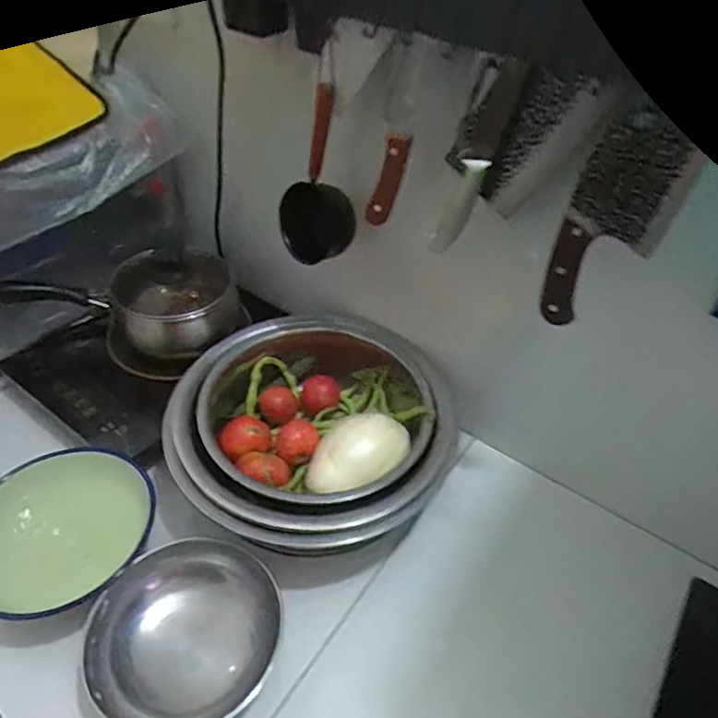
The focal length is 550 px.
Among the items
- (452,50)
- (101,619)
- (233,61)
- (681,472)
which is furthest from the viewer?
(681,472)

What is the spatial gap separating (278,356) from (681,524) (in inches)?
23.98

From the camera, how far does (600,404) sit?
2.430ft

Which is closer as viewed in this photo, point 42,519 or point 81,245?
point 42,519

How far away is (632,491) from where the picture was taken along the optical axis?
0.767m

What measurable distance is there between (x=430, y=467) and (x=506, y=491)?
0.146 metres

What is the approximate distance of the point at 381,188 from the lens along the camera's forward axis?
585 millimetres

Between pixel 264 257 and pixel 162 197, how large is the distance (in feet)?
0.639

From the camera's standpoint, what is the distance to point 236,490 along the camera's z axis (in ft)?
1.939

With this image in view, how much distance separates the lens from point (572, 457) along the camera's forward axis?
2.580 ft

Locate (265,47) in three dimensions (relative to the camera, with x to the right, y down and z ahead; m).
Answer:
(-0.107, -0.355, 0.630)

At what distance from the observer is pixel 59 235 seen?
0.773 metres

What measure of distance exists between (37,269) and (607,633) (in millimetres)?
936

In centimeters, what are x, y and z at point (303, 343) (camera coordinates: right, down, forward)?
(-8.3, -2.3, 82.4)

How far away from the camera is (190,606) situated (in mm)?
587

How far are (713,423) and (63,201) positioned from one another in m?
0.911

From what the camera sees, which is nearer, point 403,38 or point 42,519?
point 403,38

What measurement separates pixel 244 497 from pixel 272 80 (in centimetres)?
50.5

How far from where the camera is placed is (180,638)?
56.7 centimetres

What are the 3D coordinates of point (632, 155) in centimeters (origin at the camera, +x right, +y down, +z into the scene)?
(21.3, -15.9, 43.0)

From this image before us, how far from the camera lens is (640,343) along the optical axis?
2.295ft

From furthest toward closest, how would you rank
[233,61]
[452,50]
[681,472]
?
[681,472] > [233,61] > [452,50]

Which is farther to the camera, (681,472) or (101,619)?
(681,472)
